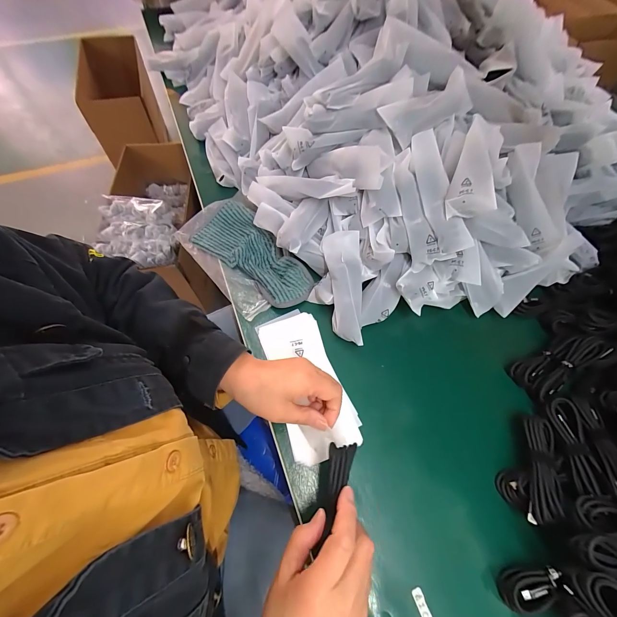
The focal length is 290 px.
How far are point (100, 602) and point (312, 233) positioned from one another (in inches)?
15.46

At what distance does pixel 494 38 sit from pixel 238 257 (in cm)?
51.0

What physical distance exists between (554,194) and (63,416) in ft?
2.059

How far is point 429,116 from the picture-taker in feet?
1.259

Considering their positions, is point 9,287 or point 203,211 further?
point 203,211

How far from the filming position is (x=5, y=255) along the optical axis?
0.187 m

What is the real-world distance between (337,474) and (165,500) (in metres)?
0.148

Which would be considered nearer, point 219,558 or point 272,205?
point 219,558

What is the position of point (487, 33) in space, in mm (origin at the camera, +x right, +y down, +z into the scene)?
(271, -417, 441)

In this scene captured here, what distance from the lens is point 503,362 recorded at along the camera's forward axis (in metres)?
0.404

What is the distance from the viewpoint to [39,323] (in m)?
0.178

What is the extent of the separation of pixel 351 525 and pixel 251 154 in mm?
531

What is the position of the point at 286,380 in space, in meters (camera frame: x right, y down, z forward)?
(-0.022, 0.071, 0.289)

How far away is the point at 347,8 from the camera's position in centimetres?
44.6

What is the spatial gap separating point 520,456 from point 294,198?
1.478 feet

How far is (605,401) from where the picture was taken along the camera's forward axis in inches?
13.92

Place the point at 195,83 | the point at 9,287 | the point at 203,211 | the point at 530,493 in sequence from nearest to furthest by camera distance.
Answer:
the point at 9,287 < the point at 530,493 < the point at 203,211 < the point at 195,83

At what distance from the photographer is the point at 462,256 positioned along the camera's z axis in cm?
35.9

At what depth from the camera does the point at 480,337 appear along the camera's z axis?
16.75 inches

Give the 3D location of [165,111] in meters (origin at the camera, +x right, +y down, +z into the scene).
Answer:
(-0.975, -1.345, 1.987)

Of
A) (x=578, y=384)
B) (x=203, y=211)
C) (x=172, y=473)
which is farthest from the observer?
(x=203, y=211)

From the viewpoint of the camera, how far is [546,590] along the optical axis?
0.273 meters

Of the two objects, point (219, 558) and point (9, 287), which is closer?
point (9, 287)
